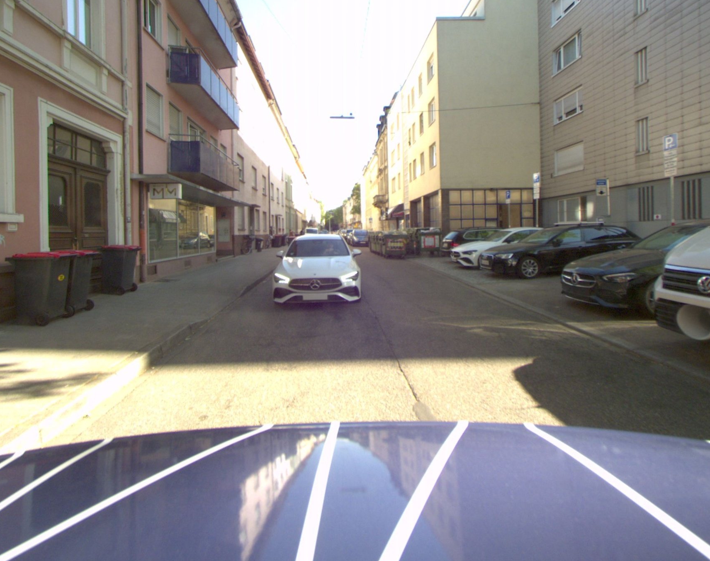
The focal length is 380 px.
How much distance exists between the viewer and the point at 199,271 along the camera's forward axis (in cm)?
1355

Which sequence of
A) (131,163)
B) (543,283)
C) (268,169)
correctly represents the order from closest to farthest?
(131,163) → (543,283) → (268,169)

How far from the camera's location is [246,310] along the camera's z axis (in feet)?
26.5

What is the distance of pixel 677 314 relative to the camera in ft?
14.1

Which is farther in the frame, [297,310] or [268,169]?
[268,169]

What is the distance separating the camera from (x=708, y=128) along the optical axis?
12.5 meters

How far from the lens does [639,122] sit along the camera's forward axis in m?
15.1

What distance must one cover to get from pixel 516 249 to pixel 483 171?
40.3ft

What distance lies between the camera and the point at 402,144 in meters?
33.1

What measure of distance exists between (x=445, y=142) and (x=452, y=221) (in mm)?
4646

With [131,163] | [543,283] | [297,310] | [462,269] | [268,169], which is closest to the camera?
[297,310]

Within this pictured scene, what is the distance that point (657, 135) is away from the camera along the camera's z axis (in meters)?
14.3

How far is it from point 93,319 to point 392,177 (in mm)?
35392

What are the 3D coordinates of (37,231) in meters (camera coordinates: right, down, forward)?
(-5.41, -0.82, 6.10)

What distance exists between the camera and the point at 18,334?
5315 mm

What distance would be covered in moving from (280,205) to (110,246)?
28.7 metres

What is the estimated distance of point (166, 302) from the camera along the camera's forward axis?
8177 millimetres

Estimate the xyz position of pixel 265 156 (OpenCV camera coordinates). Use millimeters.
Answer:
(-7043, -9685, 28246)

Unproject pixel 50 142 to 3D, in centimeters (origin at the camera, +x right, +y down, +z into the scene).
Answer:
(-572, -258, 653)

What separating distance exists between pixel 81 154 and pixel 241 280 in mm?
5297

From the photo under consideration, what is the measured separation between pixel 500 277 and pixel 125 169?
10.4m

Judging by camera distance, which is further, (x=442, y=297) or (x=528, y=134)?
(x=528, y=134)
